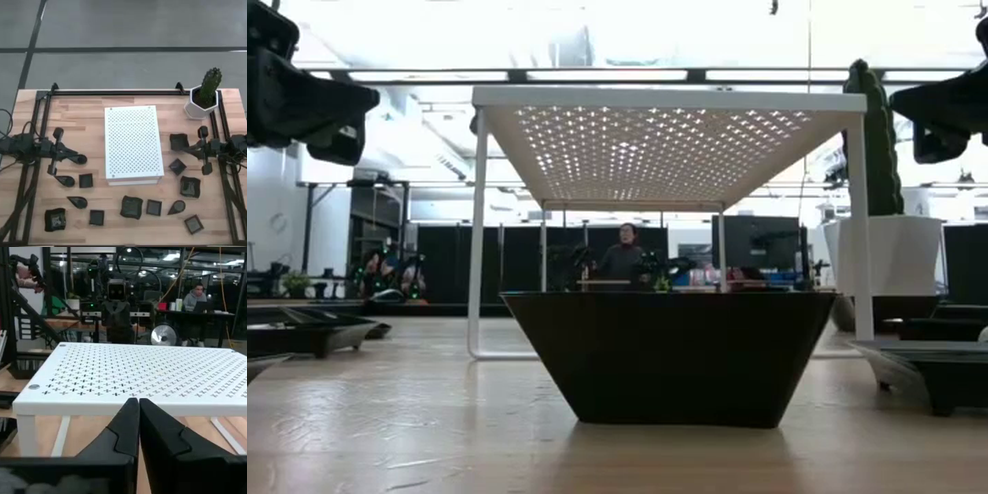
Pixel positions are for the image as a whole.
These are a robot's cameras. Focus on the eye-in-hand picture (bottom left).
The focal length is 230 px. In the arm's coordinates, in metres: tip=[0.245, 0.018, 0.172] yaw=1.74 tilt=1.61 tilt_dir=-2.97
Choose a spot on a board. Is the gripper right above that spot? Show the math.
Board: at (179, 376)
Going straight down, the gripper lands at: (140, 474)
Gap right in the picture: about 0.057 m
Gap up in the picture: about 0.159 m
Picture right, in the arm's axes = (cos(yaw), sin(yaw)) = (cos(1.74), sin(1.74)) = (-0.168, 0.986)
Picture up, in the arm's axes = (-sin(yaw), cos(yaw)) = (-0.986, -0.168)
Move = gap right * picture right + gap up * picture up = 0.057 * (-0.168, 0.986) + 0.159 * (-0.986, -0.168) = (-0.166, 0.029) m
Goal = tip + move = (0.245, 0.018) + (-0.166, 0.029) = (0.079, 0.047) m
Length of the move = sqrt((-0.166)^2 + 0.029^2) = 0.169 m
Lined up (within 0.02 m)? 0.169 >= 0.02, so no
